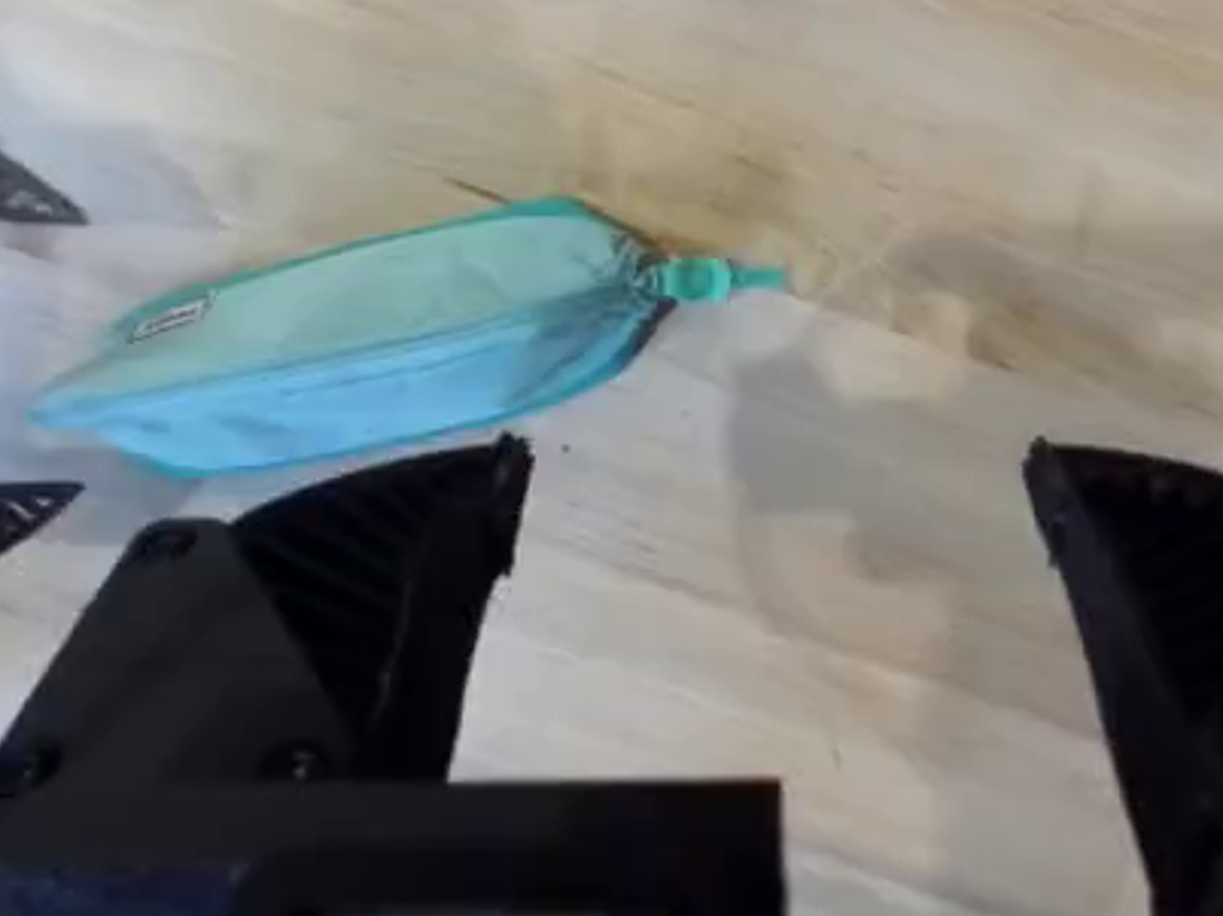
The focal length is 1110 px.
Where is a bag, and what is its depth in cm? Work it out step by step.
Position in the image: (363, 339)
Edge pixels: (47, 427), (720, 259)
Size in the image = √((720 − 47)² + (427 − 259)²) = 694 px
Real size ≈ 26.4 cm
Depth = focal length × real size ÷ size in the image = 1110 × 26.4 ÷ 694 = 42.2 cm
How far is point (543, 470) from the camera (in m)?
0.49
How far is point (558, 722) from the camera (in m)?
0.49
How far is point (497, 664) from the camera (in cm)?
49.3
